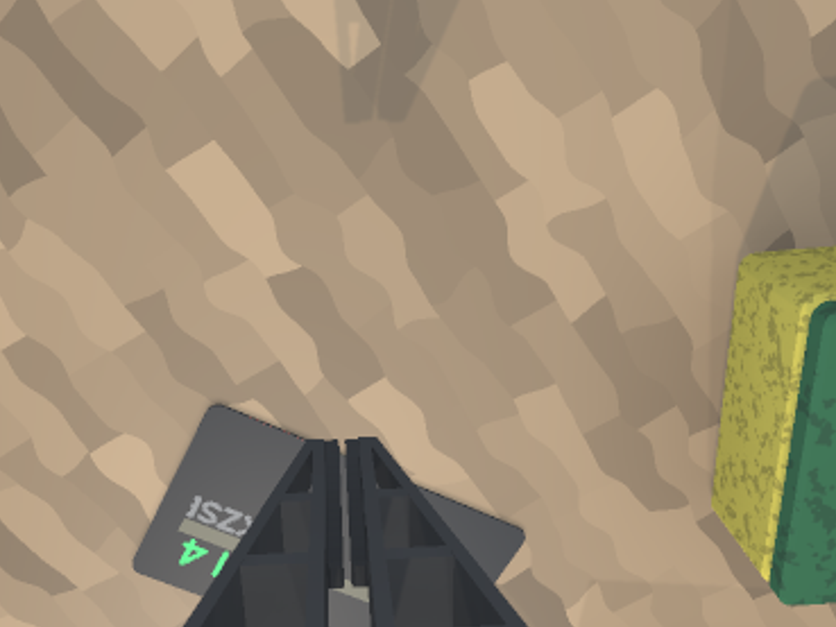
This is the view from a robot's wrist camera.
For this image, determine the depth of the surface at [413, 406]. 178mm.
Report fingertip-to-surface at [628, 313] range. 79mm.
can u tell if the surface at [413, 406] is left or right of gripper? Right.
